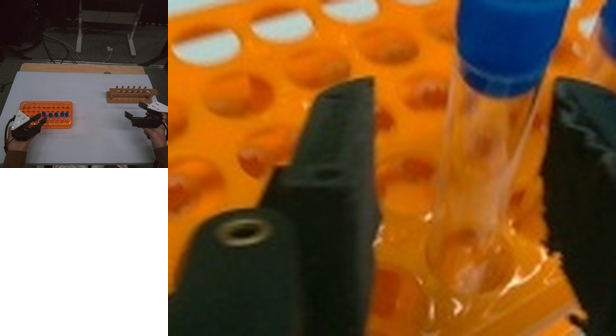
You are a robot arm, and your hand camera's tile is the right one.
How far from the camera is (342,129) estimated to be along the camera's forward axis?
88mm

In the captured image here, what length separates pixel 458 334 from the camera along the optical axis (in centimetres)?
12.5

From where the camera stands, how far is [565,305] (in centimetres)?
13.5

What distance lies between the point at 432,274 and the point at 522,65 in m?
0.064

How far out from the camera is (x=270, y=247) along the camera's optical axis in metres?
0.070

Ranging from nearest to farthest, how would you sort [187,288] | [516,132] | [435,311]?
[187,288]
[516,132]
[435,311]

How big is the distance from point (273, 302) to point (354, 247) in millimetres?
19

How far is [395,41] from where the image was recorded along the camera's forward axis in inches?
7.23

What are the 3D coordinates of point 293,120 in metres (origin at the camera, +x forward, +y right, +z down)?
(0.157, -0.024, -0.012)

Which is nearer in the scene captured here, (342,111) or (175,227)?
(342,111)

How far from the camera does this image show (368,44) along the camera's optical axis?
18.1cm

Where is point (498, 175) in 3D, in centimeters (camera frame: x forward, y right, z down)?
(9.7, 1.7, 0.1)

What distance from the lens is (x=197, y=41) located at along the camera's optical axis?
0.185m

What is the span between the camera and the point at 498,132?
9.0 cm

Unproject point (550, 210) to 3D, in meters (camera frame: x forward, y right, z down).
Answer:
(0.097, 0.024, 0.006)

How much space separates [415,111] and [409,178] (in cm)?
2.1

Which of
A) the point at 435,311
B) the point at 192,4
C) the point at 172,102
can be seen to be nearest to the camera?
the point at 435,311

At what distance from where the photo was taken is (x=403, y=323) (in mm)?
126

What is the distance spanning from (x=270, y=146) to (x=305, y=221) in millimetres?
78

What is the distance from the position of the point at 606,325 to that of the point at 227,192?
9.0 cm

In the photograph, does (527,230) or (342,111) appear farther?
(527,230)

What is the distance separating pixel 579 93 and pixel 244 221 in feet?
0.167

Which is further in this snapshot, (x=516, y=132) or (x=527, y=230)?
(x=527, y=230)
